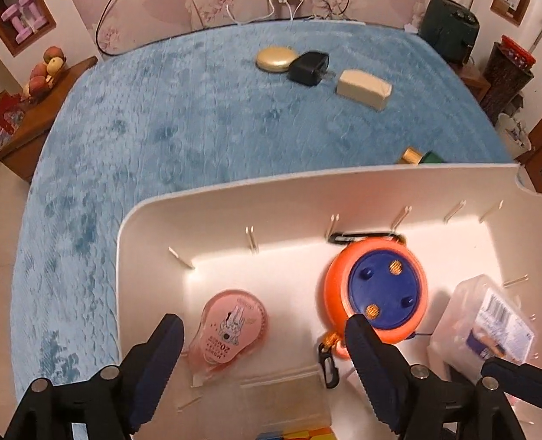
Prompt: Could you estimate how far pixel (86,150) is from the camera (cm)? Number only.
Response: 26.7

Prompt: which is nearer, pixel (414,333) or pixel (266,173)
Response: pixel (414,333)

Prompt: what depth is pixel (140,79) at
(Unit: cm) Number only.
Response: 31.8

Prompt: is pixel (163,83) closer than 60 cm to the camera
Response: Yes

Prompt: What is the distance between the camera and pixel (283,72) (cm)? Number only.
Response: 30.0

